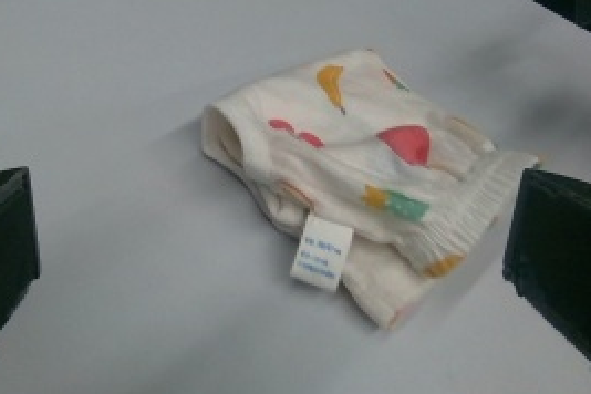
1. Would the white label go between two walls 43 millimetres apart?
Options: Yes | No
Yes
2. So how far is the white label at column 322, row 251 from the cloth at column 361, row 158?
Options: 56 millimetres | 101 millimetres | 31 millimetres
56 millimetres
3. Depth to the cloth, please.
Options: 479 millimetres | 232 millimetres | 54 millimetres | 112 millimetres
232 millimetres
